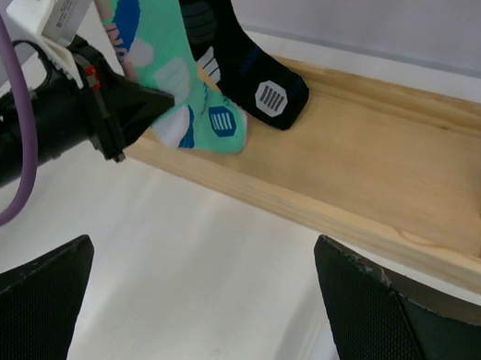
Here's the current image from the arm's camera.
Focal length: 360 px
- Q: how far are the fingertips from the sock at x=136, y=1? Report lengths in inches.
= 9.4
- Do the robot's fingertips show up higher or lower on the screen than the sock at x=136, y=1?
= lower
